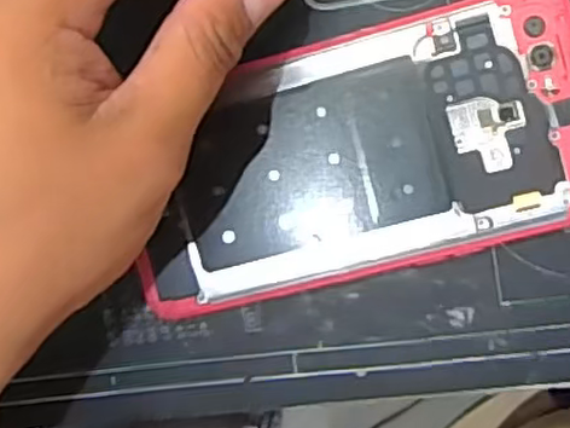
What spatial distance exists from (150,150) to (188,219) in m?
0.06

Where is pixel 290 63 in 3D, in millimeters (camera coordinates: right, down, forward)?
(3, -48, 245)

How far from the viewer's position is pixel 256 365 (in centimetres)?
26.7

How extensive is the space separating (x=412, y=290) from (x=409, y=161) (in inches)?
1.67

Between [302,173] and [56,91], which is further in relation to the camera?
[302,173]

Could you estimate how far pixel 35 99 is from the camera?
188 mm

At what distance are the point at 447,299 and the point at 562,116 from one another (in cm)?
6.8

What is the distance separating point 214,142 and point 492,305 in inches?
4.04

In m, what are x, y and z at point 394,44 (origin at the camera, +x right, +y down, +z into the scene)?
(0.034, -0.053, 0.235)

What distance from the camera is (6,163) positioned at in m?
0.19

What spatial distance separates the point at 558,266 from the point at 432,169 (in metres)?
0.05

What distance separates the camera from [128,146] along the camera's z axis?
7.92 inches

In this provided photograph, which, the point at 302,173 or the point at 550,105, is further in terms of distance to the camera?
the point at 302,173

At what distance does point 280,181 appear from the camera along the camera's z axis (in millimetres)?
253

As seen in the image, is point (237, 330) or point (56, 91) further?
point (237, 330)

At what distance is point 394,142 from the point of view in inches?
9.45

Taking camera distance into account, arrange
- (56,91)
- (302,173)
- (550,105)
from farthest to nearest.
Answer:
(302,173) → (550,105) → (56,91)

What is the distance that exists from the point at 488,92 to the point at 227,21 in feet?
0.26

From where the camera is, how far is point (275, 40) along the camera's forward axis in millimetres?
250

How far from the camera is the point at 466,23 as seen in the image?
0.748ft

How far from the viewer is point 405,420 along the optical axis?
0.50 metres

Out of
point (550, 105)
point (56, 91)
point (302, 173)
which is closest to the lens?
point (56, 91)

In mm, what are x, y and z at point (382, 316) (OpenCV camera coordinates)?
(33, 33, 255)
